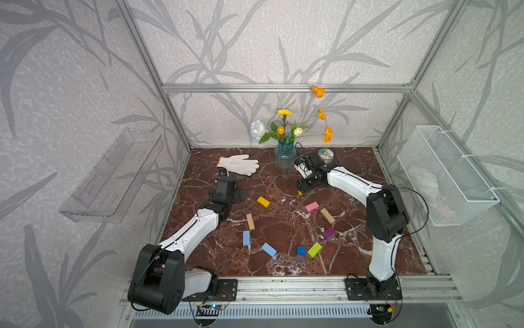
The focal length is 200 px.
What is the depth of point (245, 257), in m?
0.834
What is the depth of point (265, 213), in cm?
95.9
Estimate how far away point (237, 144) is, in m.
1.263
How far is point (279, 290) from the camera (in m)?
0.767
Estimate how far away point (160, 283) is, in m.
0.412
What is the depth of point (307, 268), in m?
0.805
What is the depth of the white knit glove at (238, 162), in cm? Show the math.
Real span ≈ 23.7 cm
Edge pixels: (219, 157), (258, 168)
Span in pixels = √((258 − 219)² + (168 − 157)²) = 41 px
Distance from the camera = focal length × real span ÷ span in pixels = 200 × 23.7 ÷ 41 = 115.6 cm
